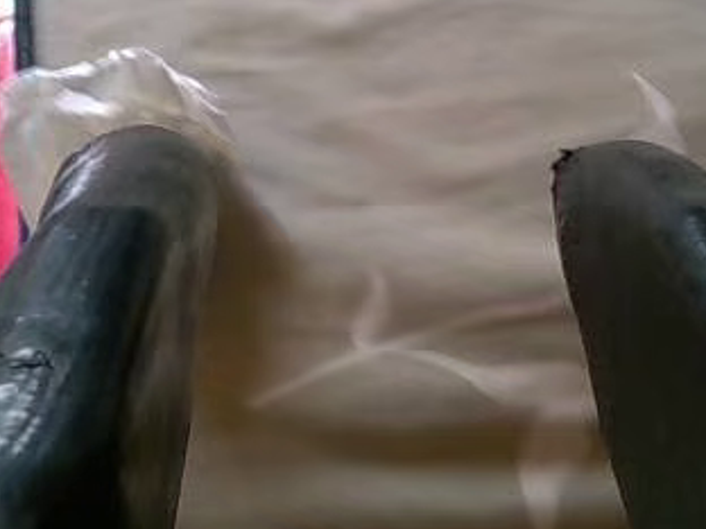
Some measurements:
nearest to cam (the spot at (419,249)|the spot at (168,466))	The spot at (168,466)
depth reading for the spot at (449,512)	25.5 centimetres
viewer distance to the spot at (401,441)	25.4 centimetres
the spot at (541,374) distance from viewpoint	25.9 centimetres
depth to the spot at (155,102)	24.1 centimetres
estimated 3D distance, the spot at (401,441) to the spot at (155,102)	11.3 centimetres
